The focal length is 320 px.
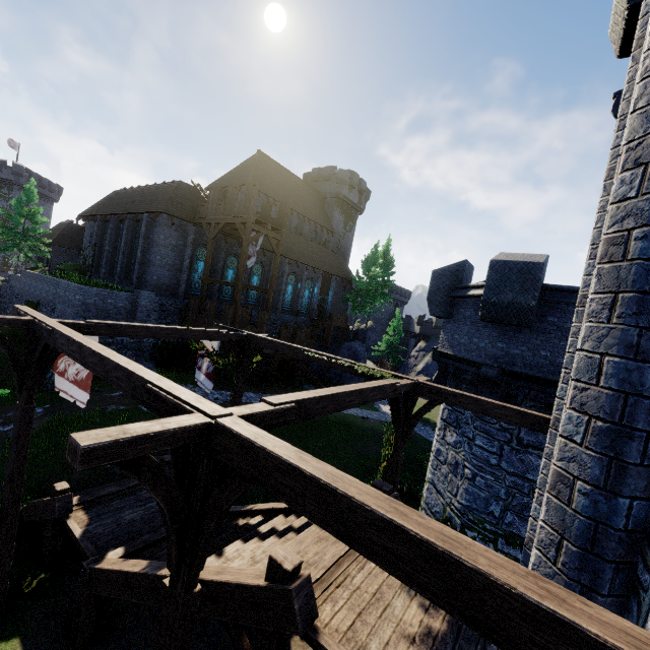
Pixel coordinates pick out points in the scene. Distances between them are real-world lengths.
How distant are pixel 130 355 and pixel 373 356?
53763 millimetres

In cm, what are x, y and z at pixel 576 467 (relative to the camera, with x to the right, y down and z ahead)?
(197, 112, 255)

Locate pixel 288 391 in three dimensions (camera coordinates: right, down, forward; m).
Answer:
(-2.83, 5.23, 25.53)

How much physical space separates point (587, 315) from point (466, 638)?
4.61 metres

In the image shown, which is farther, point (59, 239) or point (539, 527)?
point (59, 239)

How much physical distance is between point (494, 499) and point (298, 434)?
12.5 m

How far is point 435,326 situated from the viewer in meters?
54.2

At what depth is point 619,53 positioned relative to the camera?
7016 millimetres

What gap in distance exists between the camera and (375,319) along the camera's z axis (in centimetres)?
7138

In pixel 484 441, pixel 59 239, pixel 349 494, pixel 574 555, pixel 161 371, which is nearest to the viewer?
pixel 349 494

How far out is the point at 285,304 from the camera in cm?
3534

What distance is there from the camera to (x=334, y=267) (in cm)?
4147

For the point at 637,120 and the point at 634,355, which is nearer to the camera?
the point at 634,355

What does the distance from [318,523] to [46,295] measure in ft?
94.5

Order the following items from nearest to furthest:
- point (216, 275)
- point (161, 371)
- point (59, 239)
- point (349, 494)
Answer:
point (349, 494)
point (161, 371)
point (216, 275)
point (59, 239)

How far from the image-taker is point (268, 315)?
23547mm

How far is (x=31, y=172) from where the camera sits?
55.8 metres

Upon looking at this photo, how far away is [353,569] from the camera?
205 inches

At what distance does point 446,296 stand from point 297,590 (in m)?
10.7

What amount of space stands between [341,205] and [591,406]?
4612 cm

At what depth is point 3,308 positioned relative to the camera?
28.2 metres

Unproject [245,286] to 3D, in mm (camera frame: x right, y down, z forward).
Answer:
(-5362, -2562, 21859)

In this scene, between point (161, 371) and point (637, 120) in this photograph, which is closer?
point (637, 120)
